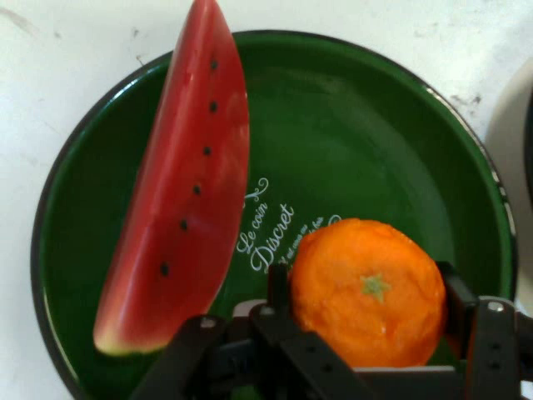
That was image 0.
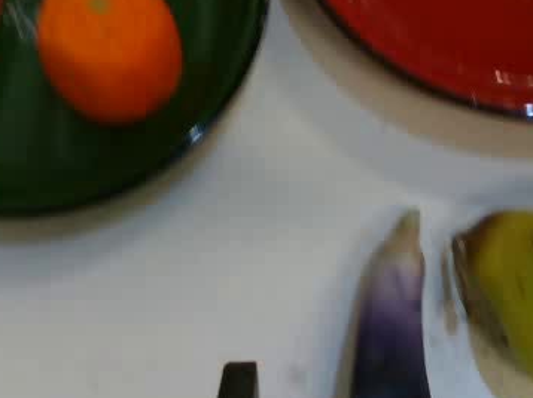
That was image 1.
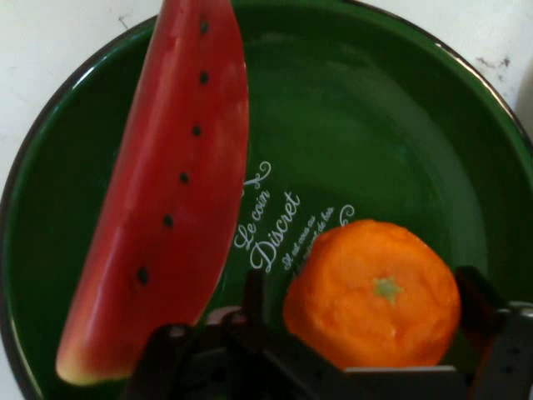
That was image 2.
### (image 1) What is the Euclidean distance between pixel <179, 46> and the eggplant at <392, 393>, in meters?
0.186 meters

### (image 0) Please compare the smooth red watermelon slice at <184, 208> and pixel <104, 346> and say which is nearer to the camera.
Pixel <104, 346>

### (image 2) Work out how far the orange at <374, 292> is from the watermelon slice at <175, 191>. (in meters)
0.078 meters

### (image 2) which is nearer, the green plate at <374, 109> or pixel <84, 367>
Pixel <84, 367>

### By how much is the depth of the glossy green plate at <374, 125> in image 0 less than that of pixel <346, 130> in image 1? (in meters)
0.147 meters

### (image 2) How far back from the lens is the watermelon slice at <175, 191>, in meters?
0.176 meters

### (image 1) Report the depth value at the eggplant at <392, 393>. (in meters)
0.347 meters

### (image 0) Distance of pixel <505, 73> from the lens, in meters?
0.301 meters

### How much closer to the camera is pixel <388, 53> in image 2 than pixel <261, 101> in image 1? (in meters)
0.197 meters

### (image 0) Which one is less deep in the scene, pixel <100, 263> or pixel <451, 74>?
Pixel <100, 263>

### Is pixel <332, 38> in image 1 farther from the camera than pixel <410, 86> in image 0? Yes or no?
Yes

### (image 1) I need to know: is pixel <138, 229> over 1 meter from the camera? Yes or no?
No

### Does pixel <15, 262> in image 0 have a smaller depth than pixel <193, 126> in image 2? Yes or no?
No

